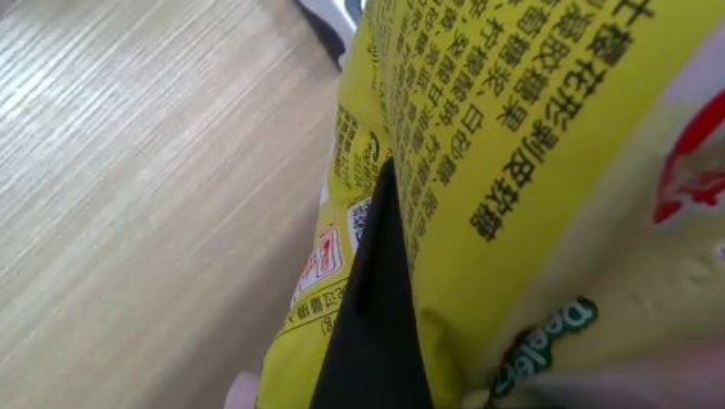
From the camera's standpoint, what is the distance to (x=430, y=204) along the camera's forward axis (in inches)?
2.76

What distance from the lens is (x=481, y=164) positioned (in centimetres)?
6.2

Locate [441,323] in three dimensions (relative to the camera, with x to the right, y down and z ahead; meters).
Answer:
(0.011, 0.017, 0.071)

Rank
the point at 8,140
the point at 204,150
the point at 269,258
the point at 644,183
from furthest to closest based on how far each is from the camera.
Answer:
the point at 269,258
the point at 204,150
the point at 8,140
the point at 644,183

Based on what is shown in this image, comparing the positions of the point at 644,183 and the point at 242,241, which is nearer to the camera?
the point at 644,183

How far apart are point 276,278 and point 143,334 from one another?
12.5 cm

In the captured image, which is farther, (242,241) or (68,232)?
(242,241)

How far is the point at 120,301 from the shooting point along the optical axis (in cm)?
39.5

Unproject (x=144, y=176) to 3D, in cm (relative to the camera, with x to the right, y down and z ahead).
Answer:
(-15.5, -2.0, 36.6)

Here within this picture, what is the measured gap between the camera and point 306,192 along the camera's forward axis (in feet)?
1.544

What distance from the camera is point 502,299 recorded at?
0.064m

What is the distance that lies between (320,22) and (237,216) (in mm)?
175

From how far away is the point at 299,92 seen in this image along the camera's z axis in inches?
16.47

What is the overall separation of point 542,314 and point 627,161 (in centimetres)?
2.3

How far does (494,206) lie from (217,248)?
15.67 inches

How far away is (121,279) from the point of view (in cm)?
38.8

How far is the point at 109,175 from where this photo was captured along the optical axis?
0.349m

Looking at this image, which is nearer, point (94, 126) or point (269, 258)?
point (94, 126)

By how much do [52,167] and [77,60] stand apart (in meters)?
0.070

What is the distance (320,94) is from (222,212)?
0.130 meters

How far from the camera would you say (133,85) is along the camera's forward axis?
333 mm

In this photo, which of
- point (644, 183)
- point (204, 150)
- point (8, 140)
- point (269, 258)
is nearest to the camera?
point (644, 183)

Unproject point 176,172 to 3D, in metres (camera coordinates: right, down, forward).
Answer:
(-0.137, -0.024, 0.379)
